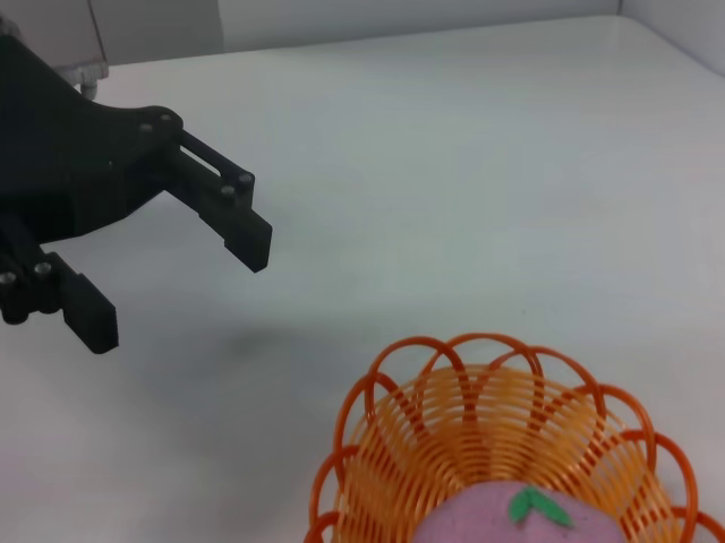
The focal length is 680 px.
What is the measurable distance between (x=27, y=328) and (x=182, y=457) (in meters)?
0.129

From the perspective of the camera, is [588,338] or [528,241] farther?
[528,241]

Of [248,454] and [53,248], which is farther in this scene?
[53,248]

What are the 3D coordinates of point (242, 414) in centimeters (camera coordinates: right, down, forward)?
(-5.7, 6.3, 30.7)

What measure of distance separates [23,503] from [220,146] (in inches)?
11.81

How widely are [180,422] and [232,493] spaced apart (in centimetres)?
4.7

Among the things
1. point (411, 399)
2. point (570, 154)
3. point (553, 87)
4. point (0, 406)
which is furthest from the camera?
point (553, 87)

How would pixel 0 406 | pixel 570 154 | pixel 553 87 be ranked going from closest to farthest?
pixel 0 406
pixel 570 154
pixel 553 87

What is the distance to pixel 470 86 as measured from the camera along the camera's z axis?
22.80 inches

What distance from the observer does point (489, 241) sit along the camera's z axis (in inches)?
15.92

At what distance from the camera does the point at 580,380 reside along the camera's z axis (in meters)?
0.301

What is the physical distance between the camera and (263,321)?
1.167ft

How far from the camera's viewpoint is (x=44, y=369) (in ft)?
1.097

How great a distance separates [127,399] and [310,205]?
0.584ft

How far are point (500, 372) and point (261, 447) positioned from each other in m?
0.106

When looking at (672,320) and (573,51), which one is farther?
(573,51)

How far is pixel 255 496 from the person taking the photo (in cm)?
27.5

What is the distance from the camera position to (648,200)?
1.417ft

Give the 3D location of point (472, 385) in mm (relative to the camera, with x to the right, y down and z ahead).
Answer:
(42, 46, 279)

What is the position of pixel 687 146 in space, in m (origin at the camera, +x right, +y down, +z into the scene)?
(0.221, -0.089, 0.484)

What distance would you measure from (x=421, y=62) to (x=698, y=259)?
1.087ft

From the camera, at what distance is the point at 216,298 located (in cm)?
37.2

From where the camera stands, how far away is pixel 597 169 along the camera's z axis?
0.465 m
